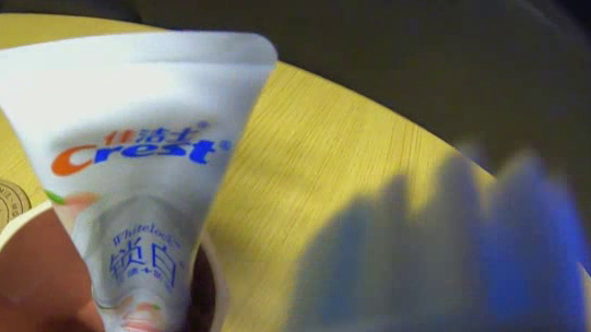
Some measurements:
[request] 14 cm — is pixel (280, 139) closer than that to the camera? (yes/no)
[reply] no
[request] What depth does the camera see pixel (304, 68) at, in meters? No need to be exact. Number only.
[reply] 0.37
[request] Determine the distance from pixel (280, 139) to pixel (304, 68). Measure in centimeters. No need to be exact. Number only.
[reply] 13
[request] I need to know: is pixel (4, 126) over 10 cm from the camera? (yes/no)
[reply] yes
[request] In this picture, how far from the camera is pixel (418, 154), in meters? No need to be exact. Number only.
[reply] 0.32
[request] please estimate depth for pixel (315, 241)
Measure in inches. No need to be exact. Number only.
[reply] 9
